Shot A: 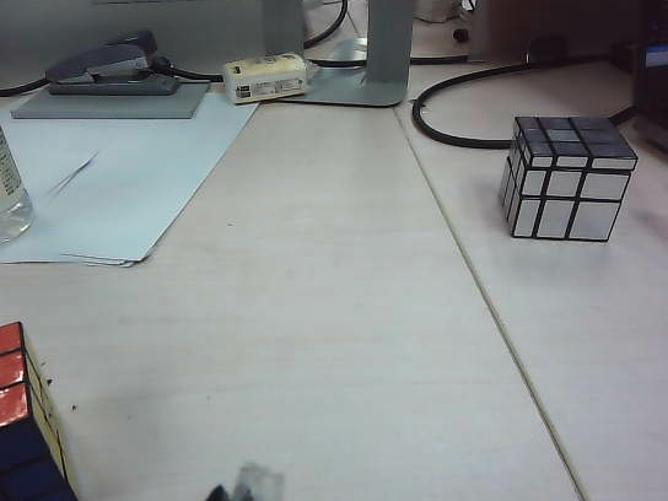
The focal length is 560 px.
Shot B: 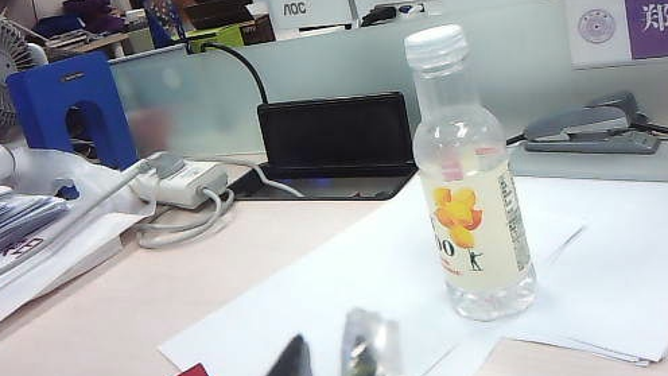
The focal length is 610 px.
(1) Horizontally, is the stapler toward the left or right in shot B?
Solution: right
